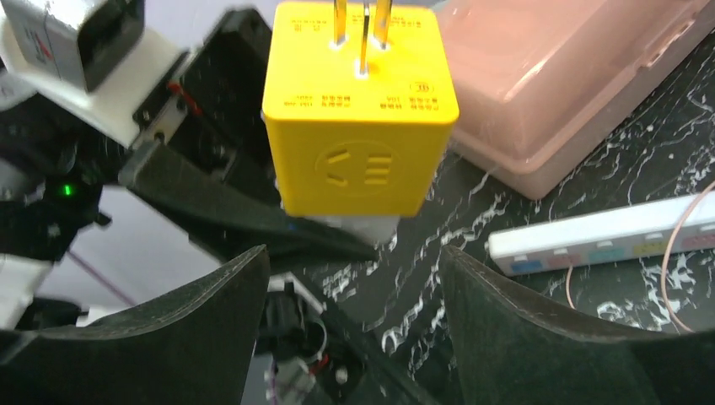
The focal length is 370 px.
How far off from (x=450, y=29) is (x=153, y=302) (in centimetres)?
44.2

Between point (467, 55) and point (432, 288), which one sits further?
point (432, 288)

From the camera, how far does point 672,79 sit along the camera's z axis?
1.589 ft

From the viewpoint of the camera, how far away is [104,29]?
13.0 centimetres

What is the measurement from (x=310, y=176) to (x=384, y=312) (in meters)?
0.456

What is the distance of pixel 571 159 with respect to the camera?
1.516 ft

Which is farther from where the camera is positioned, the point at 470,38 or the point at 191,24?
the point at 191,24

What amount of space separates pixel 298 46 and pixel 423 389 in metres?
0.466

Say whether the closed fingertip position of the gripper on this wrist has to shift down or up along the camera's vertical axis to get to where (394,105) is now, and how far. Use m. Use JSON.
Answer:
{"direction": "up", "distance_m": 0.049}

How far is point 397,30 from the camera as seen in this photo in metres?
0.122

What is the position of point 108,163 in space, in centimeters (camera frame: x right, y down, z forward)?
(-15.4, -2.6, 22.4)

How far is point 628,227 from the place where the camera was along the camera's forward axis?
357 mm

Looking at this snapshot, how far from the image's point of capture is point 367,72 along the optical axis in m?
0.112

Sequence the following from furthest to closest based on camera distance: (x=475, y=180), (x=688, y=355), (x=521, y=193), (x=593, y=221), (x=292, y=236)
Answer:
1. (x=475, y=180)
2. (x=521, y=193)
3. (x=593, y=221)
4. (x=292, y=236)
5. (x=688, y=355)

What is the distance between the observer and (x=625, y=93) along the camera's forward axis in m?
0.426

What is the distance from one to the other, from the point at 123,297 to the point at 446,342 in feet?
1.933

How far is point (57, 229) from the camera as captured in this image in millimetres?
246

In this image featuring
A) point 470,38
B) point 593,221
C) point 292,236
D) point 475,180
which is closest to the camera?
point 292,236

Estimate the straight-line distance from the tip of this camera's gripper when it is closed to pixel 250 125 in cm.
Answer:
10.7

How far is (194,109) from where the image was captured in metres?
0.181

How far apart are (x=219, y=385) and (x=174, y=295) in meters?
0.027

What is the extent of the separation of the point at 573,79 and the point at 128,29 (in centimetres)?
39.7

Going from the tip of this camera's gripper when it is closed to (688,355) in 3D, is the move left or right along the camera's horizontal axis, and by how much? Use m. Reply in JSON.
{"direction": "right", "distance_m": 0.040}

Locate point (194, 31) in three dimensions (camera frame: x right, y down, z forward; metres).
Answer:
(-0.261, -0.279, 0.579)

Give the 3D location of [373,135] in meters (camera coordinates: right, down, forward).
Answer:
(0.005, -0.021, 0.110)

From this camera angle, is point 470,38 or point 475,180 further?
point 475,180

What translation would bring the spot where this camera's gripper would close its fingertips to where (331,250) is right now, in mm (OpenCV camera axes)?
(-11, 3, 37)
